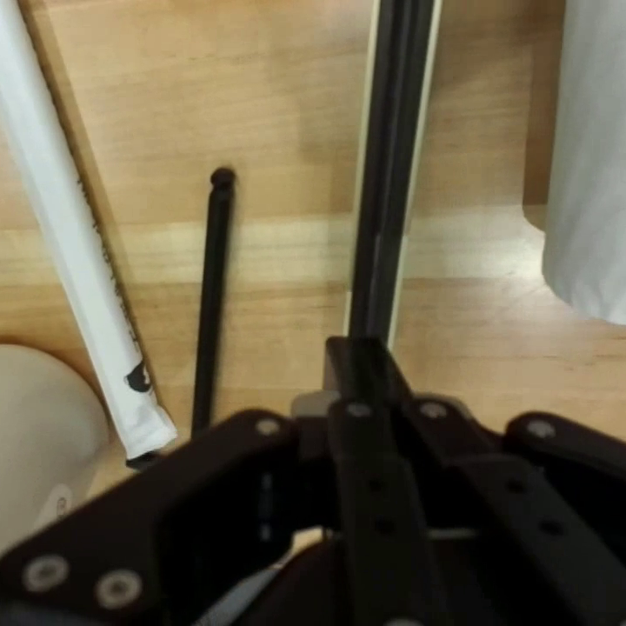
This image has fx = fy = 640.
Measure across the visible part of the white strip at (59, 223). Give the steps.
Physical span ≈ 2.0 cm
Endpoints: (42, 230), (90, 212)
Apparent span = sqrt((90 - 42)^2 + (230 - 212)^2) = 51 px
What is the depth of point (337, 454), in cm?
10.5
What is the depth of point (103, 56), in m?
0.220
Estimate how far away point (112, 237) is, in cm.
26.0
